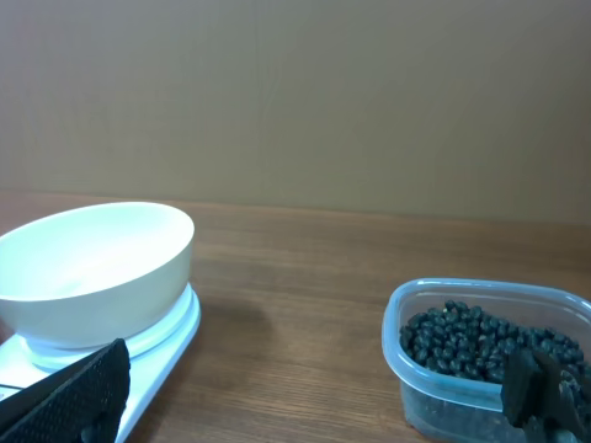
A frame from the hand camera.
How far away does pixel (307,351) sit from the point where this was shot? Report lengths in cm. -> About 36 cm from the camera.
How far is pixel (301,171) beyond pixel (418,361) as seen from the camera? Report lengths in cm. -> Looks like 36 cm.
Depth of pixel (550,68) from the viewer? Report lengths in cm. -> Maybe 49 cm.
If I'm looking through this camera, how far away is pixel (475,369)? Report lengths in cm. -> 26 cm.
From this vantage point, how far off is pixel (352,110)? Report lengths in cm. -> Roughly 57 cm from the viewpoint.
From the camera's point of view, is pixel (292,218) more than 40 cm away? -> Yes.
